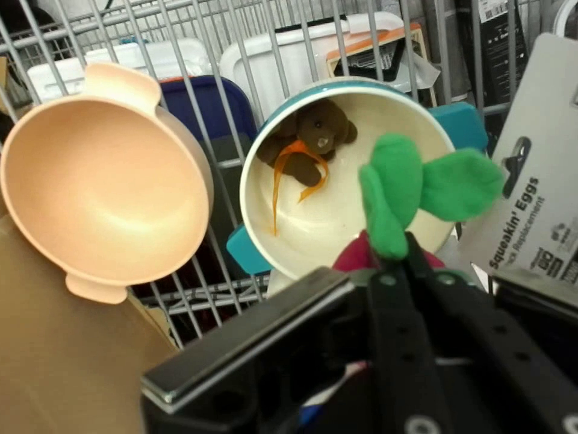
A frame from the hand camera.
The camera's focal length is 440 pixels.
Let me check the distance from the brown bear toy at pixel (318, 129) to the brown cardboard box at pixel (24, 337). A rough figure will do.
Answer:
Just about 21 cm.
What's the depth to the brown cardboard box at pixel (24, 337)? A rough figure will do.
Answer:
I'd estimate 27 cm.
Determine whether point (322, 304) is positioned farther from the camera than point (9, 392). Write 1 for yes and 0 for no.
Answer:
0
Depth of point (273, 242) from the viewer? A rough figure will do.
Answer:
About 28 cm from the camera.
